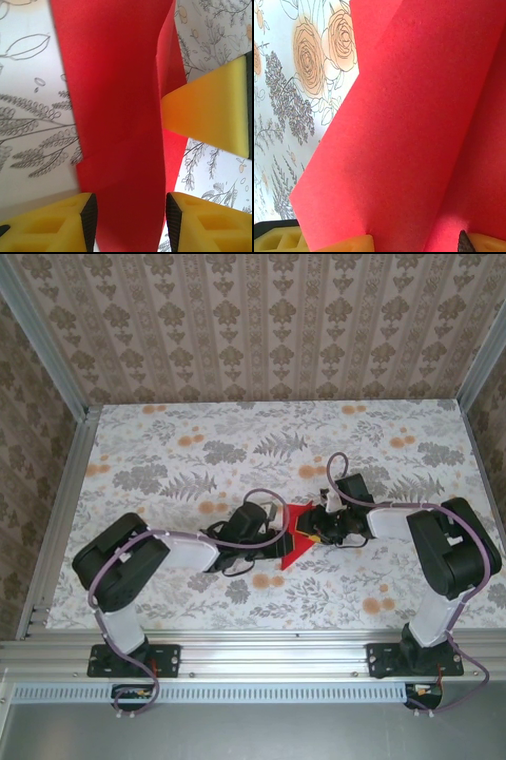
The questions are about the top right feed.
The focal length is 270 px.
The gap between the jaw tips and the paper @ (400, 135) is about 4.1 cm.
